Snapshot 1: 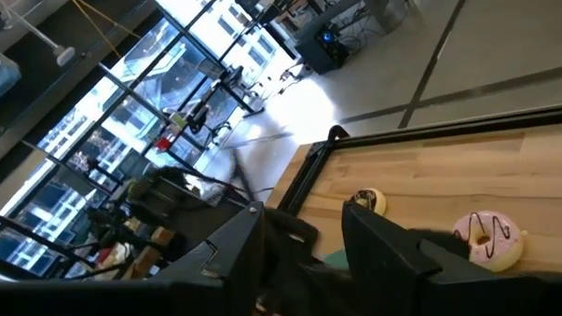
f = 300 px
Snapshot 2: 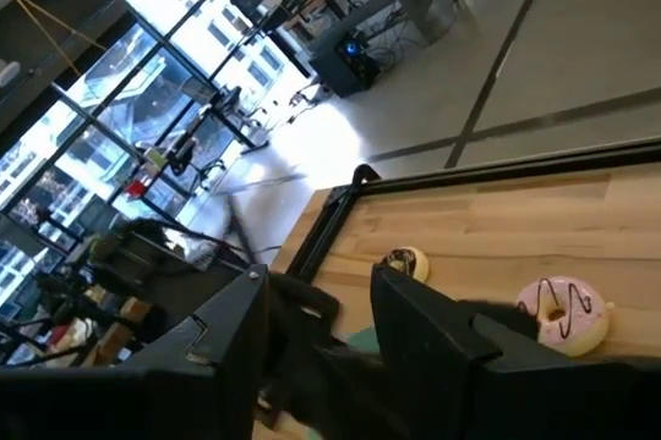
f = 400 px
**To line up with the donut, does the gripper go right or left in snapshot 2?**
Right

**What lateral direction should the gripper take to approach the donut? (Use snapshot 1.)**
Right

